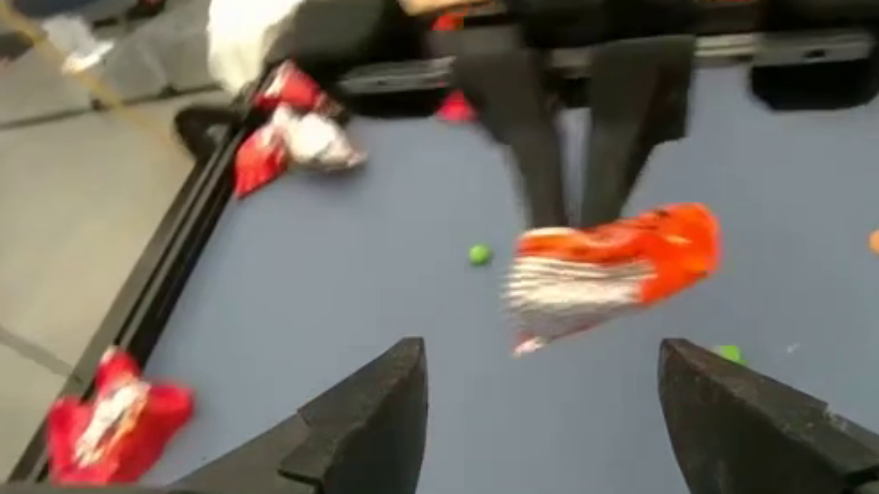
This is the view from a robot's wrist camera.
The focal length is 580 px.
> length the orange candy wrapper at [593, 274] please
Use inches.
2.0
> For a two-finger grasp, how wide is the orange candy wrapper at [593, 274]? Use inches.
0.8
> Who is nearer to the camera, the orange candy wrapper at [593, 274] or the red candy at [108, 434]?
orange candy wrapper
